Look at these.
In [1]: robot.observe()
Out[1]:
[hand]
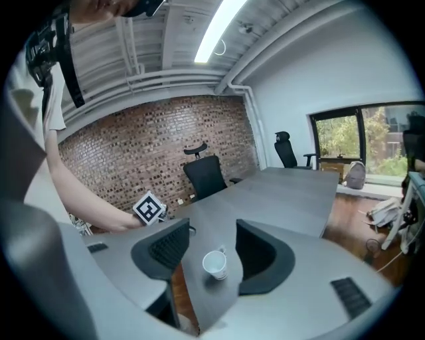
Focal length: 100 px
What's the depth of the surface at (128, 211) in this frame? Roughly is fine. About 1.4 m.
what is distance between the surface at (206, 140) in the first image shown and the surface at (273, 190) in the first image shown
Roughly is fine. About 1.5 m.
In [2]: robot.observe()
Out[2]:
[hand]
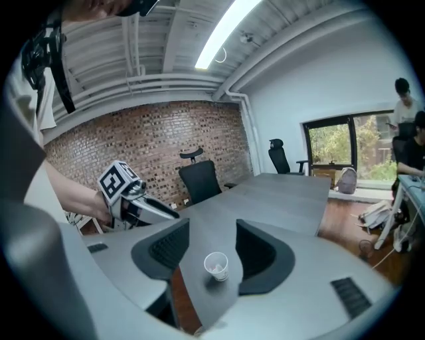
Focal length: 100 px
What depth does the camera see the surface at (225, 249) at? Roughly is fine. About 0.4 m.
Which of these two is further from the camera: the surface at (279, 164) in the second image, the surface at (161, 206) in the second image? The surface at (279, 164) in the second image.
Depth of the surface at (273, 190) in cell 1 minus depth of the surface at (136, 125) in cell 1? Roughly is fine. About -0.7 m.
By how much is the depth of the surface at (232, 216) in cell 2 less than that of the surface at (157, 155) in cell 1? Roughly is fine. 1.0 m.
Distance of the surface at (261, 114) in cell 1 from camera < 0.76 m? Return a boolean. False
